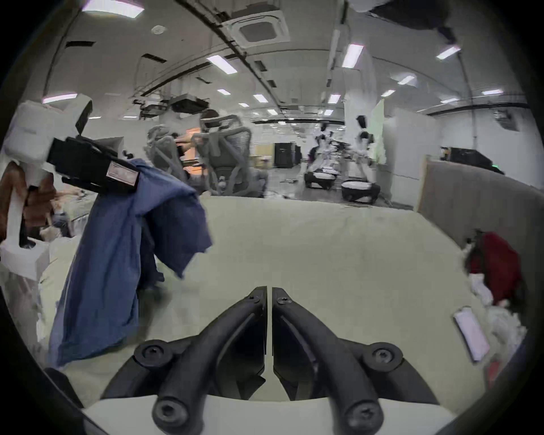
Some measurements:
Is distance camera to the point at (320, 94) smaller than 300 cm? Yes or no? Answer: No
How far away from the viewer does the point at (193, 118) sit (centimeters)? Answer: 590.8 cm
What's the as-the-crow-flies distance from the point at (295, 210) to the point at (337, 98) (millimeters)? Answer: 7049 mm
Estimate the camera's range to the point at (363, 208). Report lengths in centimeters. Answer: 82.0 cm
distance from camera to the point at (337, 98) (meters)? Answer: 5.150 m
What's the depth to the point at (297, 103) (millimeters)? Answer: 6120 mm
